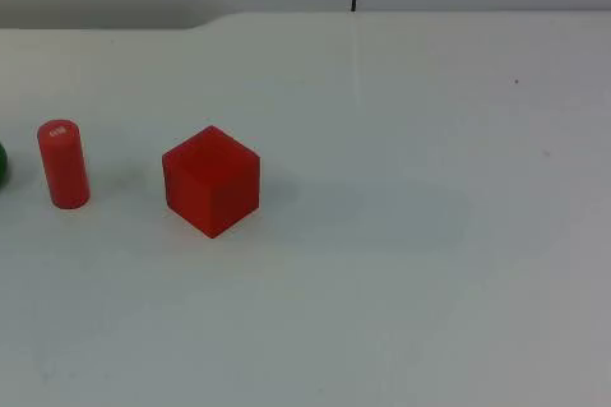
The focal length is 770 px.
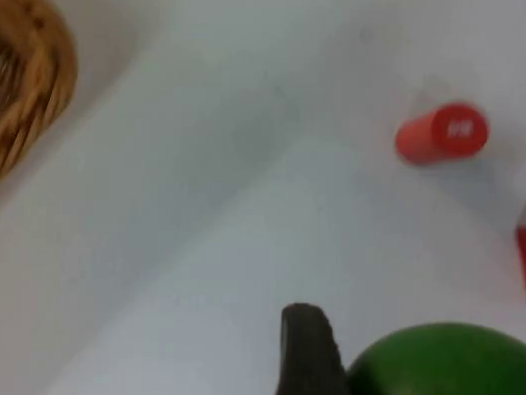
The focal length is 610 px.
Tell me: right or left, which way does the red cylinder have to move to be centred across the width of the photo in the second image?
Left
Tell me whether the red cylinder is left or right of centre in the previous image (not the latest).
Left
